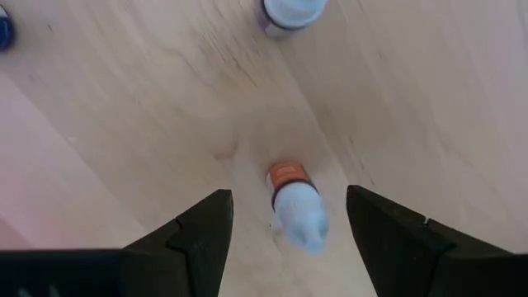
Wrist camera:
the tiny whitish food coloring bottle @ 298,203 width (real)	1.7 cm.
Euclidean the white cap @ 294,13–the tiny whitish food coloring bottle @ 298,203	5.8 cm.
